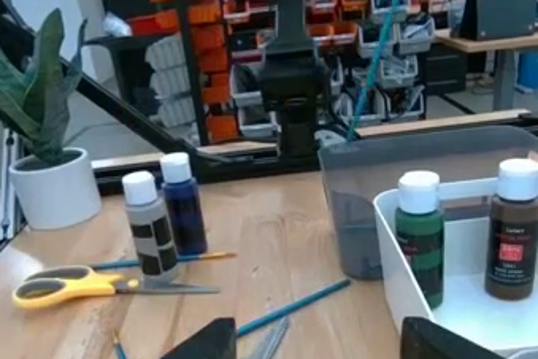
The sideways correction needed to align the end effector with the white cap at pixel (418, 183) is 9 cm right.
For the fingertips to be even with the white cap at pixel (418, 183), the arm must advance 25 cm.
